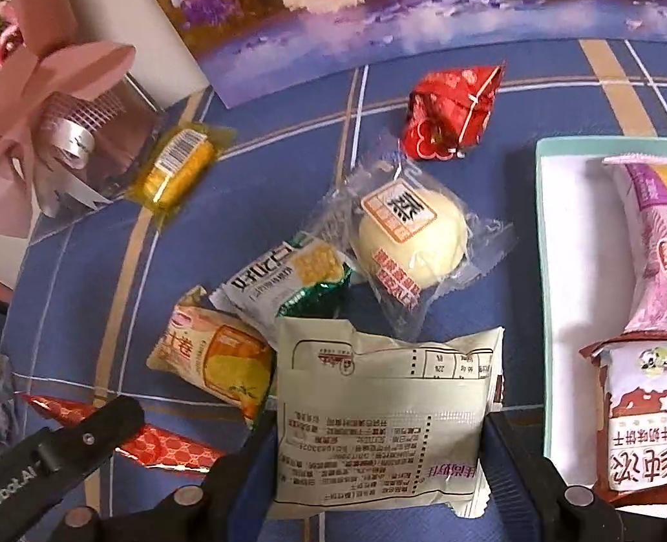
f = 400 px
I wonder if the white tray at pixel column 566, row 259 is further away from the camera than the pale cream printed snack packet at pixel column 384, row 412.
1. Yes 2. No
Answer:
1
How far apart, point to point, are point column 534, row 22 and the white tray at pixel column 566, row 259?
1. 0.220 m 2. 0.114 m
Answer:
1
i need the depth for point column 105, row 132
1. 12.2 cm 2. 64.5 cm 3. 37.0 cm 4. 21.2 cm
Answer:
3
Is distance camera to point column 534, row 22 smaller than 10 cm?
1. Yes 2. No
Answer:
2
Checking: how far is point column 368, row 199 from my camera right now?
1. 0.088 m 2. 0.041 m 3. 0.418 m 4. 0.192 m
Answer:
4
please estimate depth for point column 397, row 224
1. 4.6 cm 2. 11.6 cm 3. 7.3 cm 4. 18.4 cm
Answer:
4
